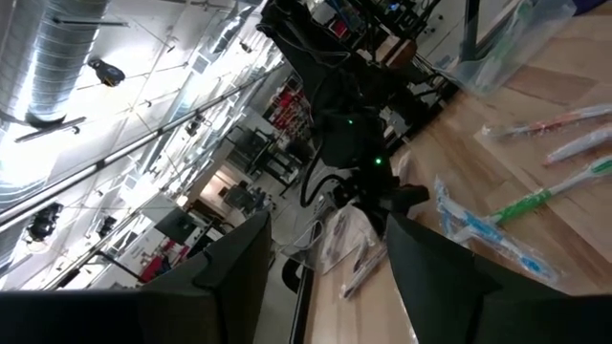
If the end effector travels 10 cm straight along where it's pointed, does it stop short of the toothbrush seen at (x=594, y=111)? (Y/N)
Y

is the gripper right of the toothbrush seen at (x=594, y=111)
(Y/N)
N

